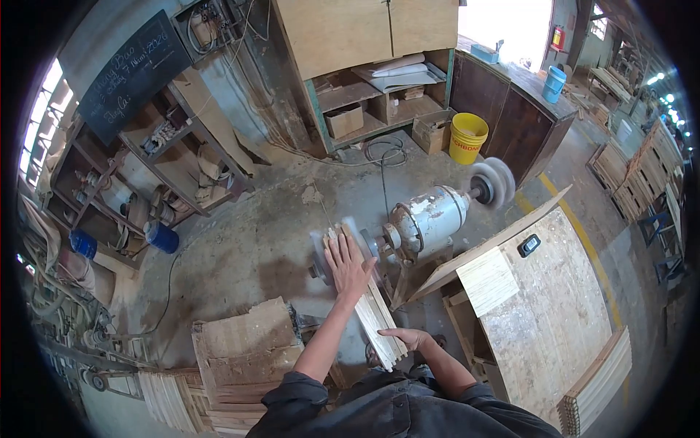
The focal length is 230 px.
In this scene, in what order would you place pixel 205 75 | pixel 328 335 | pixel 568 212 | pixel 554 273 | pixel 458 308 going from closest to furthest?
pixel 328 335 < pixel 554 273 < pixel 458 308 < pixel 205 75 < pixel 568 212

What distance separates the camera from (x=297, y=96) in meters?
1.648

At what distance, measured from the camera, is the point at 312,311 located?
139.2 centimetres

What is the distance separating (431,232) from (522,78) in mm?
1581

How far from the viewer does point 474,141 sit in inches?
64.99

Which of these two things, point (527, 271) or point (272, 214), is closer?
point (527, 271)

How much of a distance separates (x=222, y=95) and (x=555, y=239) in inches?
99.94

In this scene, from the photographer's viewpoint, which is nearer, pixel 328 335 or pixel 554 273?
pixel 328 335

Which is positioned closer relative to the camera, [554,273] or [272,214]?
[554,273]

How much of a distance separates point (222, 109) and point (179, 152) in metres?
0.590

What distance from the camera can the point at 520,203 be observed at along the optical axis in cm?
158.5

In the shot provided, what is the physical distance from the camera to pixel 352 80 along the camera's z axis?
1631 millimetres

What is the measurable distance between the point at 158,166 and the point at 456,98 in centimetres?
262.7

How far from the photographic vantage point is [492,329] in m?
0.536

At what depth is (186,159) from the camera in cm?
158.1

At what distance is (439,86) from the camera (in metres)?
1.755

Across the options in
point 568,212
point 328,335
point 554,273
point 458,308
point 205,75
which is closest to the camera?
point 328,335

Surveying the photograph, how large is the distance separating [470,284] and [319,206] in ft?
4.592

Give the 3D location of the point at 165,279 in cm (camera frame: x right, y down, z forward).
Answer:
(-192.2, 66.4, 157.3)

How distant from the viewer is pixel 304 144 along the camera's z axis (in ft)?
6.935

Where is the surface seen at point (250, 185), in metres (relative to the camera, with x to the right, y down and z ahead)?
(-0.959, -0.255, 1.874)

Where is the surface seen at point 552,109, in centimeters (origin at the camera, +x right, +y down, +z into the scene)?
(128.7, -67.8, 92.2)

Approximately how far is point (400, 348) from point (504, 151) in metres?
1.726
